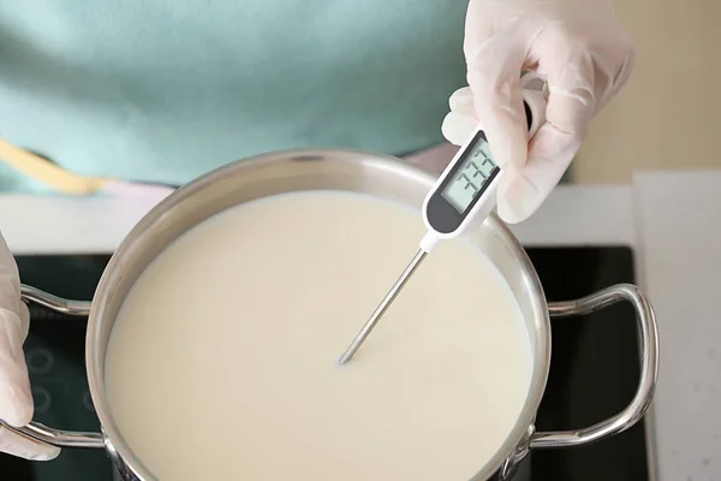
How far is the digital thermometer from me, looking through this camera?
roughly 25.4 in
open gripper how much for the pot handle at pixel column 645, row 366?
roughly 3.1 in
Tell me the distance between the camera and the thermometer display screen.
roughly 25.3 in
